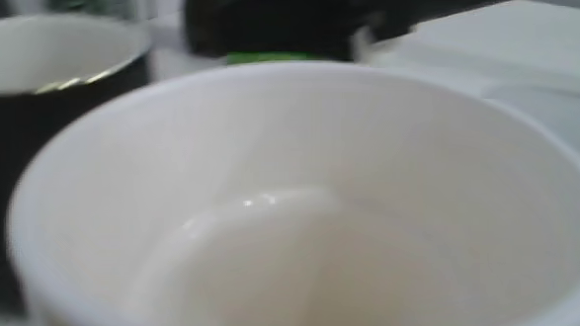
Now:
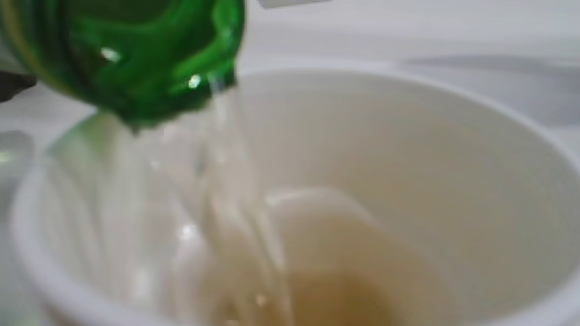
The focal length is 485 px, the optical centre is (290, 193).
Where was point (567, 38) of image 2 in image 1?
out of view
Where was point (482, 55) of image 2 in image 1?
out of view
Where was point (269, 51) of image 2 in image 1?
[447, 58]
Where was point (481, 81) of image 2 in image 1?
out of view
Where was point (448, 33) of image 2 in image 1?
out of view
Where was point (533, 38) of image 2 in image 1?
out of view
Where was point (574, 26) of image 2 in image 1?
out of view
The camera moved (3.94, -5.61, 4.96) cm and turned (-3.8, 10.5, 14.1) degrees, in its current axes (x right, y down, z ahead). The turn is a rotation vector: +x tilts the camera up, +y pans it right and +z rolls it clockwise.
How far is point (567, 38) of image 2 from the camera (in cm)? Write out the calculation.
In image 1: out of view, so can't triangulate
Depth by eye ≈ 37.5 cm
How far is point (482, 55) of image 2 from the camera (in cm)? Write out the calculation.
In image 1: out of view, so can't triangulate
Depth by eye ≈ 36.1 cm
